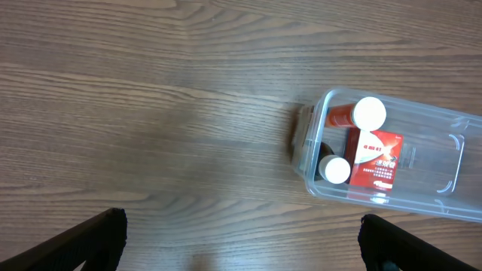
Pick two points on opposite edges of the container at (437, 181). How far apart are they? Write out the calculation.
Real size ≈ 15.3 cm
Opposite edges: (382, 207), (400, 99)
Apparent size = sqrt((400 - 382)^2 + (207 - 99)^2) = 109 px
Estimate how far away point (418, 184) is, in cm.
41.3
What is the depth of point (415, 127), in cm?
40.6
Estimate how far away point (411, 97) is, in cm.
40.2
